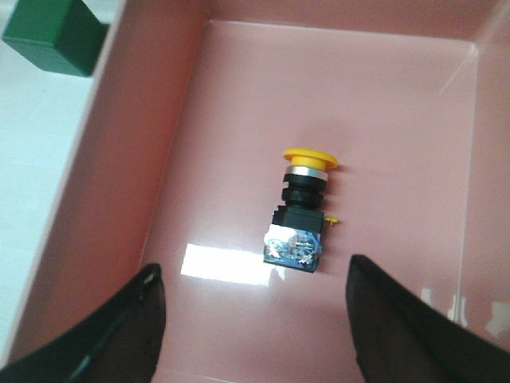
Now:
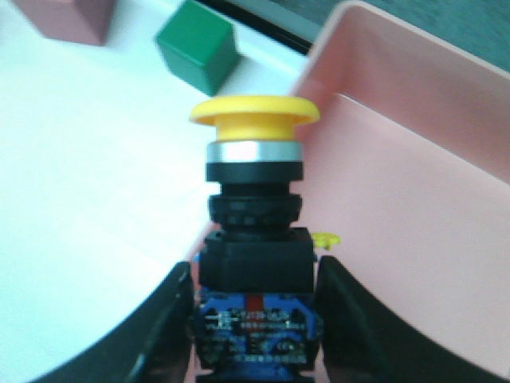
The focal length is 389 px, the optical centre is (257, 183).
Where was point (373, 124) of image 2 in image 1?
[255, 36]
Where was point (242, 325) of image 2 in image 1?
moved
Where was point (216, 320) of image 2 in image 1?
moved
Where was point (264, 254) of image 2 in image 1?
moved
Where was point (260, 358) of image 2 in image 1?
moved
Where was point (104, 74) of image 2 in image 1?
out of view
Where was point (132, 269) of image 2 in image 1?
hidden
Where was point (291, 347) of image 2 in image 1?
moved
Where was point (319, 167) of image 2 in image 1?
[216, 100]
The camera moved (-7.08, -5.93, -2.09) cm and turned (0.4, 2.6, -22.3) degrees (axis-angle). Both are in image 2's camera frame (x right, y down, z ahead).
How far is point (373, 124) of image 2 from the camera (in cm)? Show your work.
Match in image 1: (255, 36)
Lens distortion: small
With the camera's turn undone = (255, 36) rotated by (-0.4, -2.6, 22.3) degrees = (293, 46)
Parallax in x = 293 - 373 = -80 px
Pixels from centre = 293 - 257 = 36 px
Depth = (focal length * move right - pixels from centre * move ahead) / parallax = (389 * (-7.08) - 36 * (-2.09)) / (-80) = (-2754.12 - (-75.24)) / (-80) = -2678.88 / (-80) = 33.5 cm
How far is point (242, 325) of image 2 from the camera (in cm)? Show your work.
Match in image 1: it moved, so can't triangulate
Depth ~ 9.1 cm
